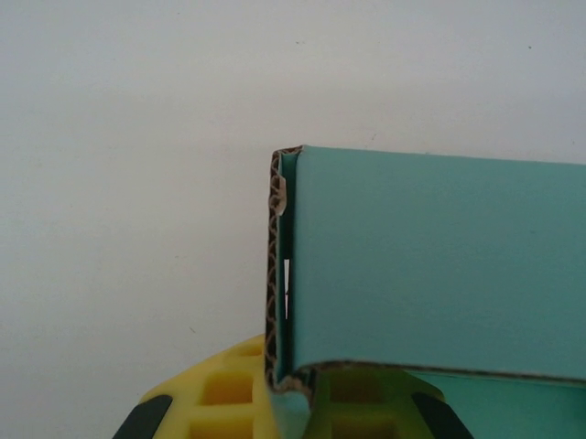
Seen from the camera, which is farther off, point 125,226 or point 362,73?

point 362,73

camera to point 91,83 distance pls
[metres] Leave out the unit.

0.264

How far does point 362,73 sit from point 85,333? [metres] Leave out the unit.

0.259

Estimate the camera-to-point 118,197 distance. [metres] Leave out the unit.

0.221

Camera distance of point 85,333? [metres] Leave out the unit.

0.183

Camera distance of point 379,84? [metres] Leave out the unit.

0.279

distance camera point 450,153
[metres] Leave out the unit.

0.251

